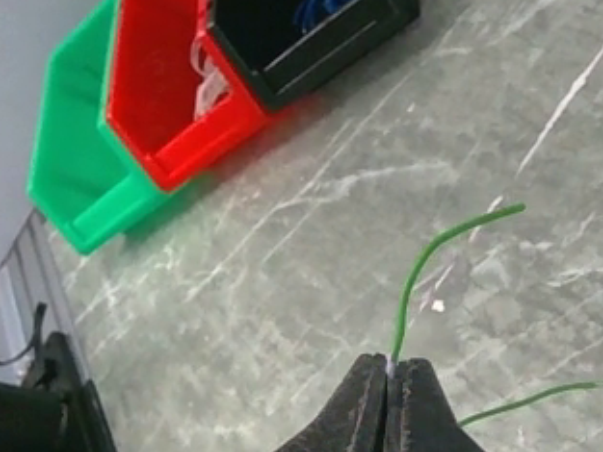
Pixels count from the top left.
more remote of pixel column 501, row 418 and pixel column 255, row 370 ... pixel column 255, row 370
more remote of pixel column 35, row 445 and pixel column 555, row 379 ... pixel column 35, row 445
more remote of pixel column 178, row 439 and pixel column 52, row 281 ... pixel column 52, row 281
